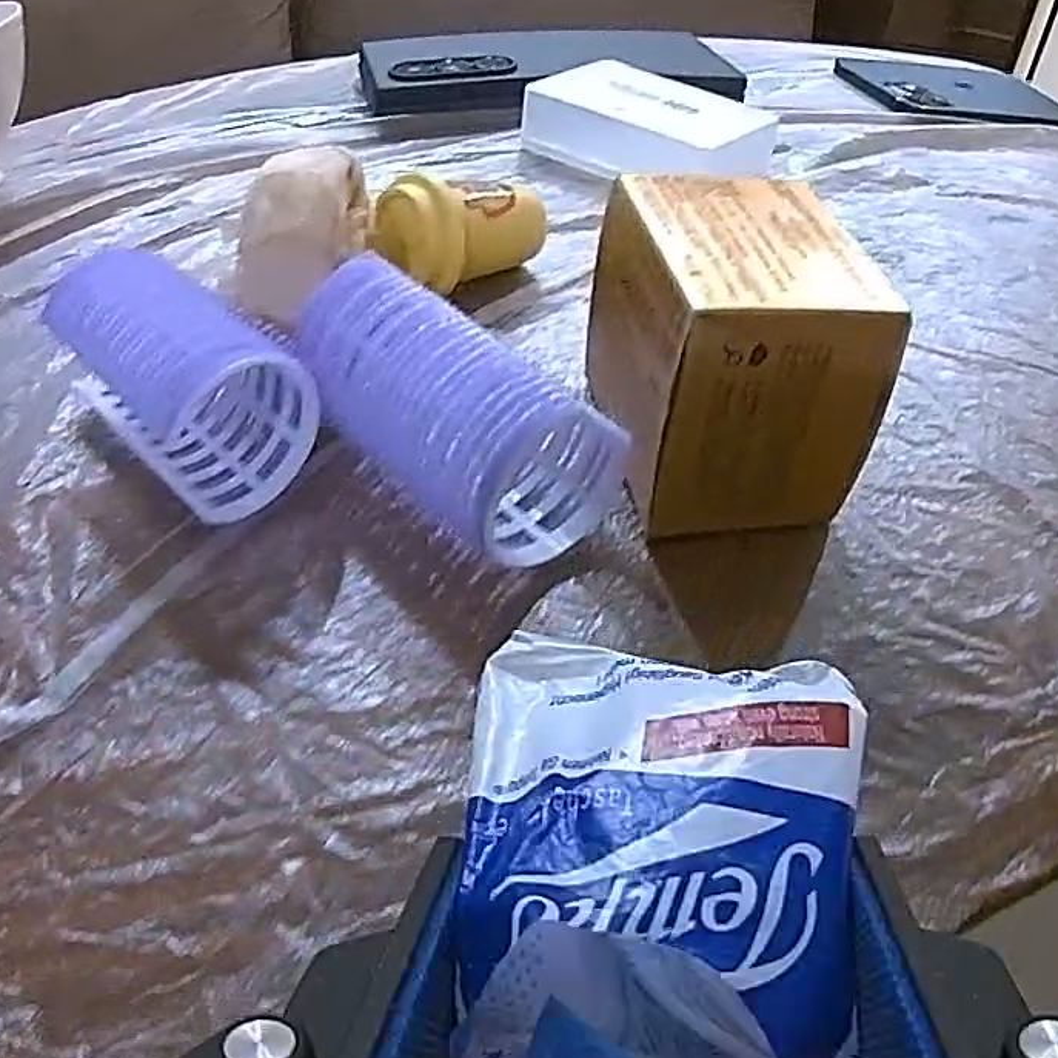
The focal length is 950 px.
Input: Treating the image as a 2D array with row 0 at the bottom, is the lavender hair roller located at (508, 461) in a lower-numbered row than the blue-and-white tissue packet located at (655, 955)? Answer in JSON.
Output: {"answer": "no"}
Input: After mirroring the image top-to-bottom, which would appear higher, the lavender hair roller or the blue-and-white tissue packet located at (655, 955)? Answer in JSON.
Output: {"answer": "the blue-and-white tissue packet"}
